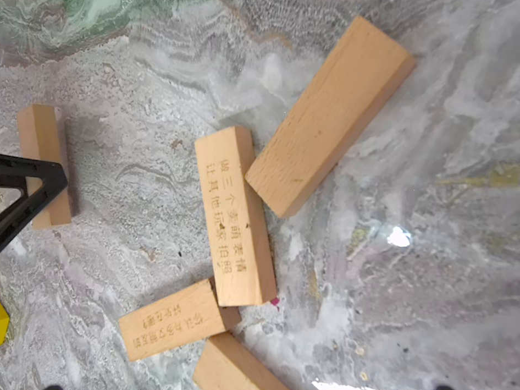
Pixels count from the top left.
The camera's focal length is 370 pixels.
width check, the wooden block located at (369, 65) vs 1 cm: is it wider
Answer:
yep
